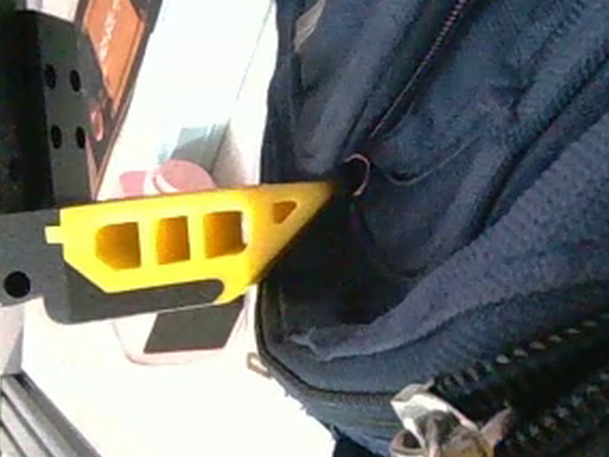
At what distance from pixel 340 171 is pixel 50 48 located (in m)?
0.087

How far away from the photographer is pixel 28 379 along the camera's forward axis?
0.805m

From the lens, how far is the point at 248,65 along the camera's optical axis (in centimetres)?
41.7

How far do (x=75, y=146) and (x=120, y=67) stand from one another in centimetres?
28.8

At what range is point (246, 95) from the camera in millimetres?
423

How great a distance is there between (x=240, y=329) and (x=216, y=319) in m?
0.021

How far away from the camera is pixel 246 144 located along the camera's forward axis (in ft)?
1.388

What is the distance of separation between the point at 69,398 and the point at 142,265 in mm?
497

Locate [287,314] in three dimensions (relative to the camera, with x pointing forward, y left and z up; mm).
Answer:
(195, 3, -20)

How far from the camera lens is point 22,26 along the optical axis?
0.733ft

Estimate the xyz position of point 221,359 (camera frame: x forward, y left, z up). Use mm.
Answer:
(445, 42, -68)

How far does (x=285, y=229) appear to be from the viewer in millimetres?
199

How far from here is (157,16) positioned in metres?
0.468

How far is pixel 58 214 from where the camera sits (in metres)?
0.191

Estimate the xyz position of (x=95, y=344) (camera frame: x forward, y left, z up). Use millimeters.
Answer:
(609, 144, -82)

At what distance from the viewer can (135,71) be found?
1.617ft
